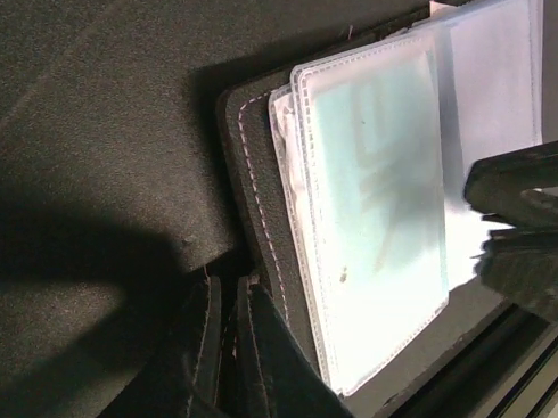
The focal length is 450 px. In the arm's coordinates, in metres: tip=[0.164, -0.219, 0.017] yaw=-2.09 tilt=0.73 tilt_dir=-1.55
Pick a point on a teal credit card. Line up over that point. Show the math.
Teal credit card: pixel (374, 183)
Going straight down, the gripper lands at: (202, 291)
Error right in the image ≈ 0.049 m
Error up in the image ≈ 0.022 m
Image right, in the arm's axes = (cos(yaw), sin(yaw)) = (cos(-2.09), sin(-2.09)) = (-0.496, -0.868)
Image up, in the arm's axes = (-sin(yaw), cos(yaw)) = (0.868, -0.496)
Move = error right × image right + error up × image up = 0.049 × (-0.496, -0.868) + 0.022 × (0.868, -0.496) = (-0.005, -0.053) m
Goal = tip + move = (0.164, -0.219) + (-0.005, -0.053) = (0.159, -0.272) m
Length of the move = √((-0.005)² + (-0.053)²) = 0.053 m
Already lined up (within 0.02 m)? 0.053 ≥ 0.02, so no
